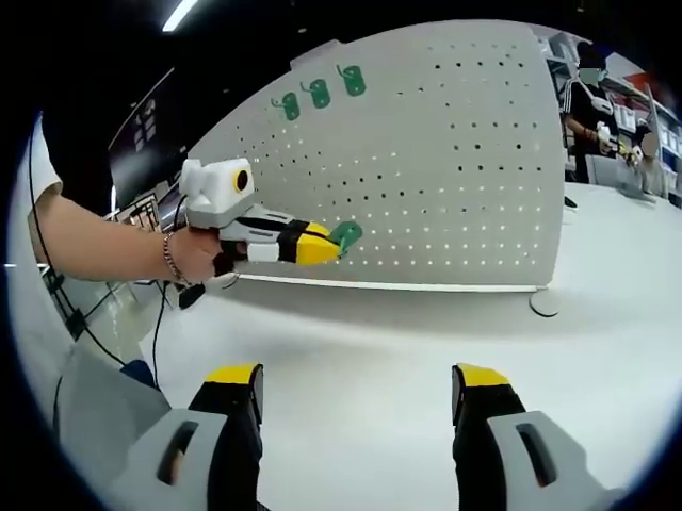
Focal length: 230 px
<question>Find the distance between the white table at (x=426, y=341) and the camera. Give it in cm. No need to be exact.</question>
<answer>Somewhere near 25cm.</answer>
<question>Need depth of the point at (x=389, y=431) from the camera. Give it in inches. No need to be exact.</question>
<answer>It's 7in away.</answer>
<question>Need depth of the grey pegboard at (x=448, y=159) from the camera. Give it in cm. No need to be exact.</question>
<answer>That's 23cm.</answer>
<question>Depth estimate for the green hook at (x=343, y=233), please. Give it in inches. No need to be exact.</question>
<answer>The camera is 9in from the green hook at (x=343, y=233).</answer>
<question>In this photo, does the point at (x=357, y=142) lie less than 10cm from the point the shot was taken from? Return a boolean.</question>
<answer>False</answer>
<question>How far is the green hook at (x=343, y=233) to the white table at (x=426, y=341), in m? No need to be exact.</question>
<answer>Roughly 0.16m.</answer>
